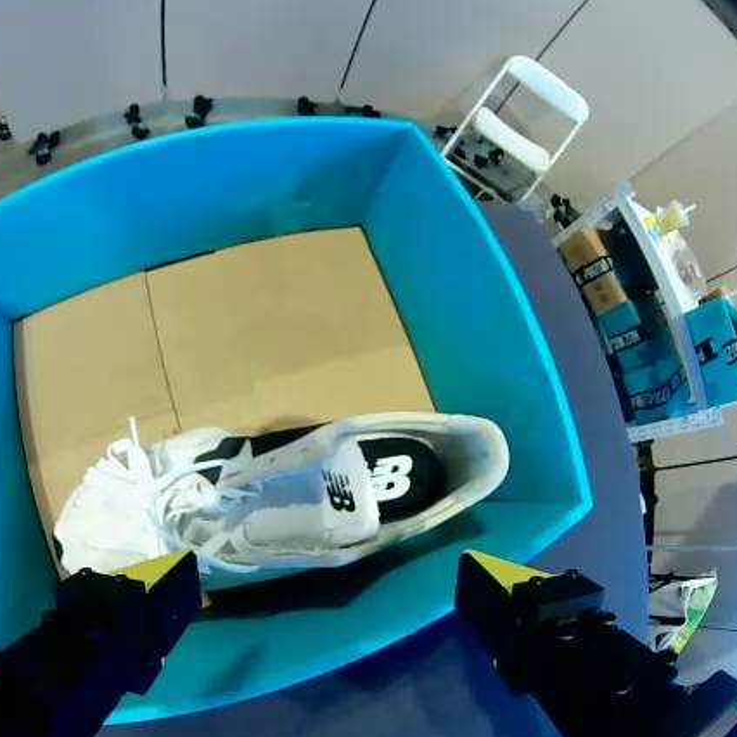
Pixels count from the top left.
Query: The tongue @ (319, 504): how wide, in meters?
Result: 0.041 m
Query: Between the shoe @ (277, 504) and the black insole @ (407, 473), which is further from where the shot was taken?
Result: the black insole
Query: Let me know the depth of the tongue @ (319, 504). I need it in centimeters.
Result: 17.9 cm
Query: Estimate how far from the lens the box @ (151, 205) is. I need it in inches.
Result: 8.0 in
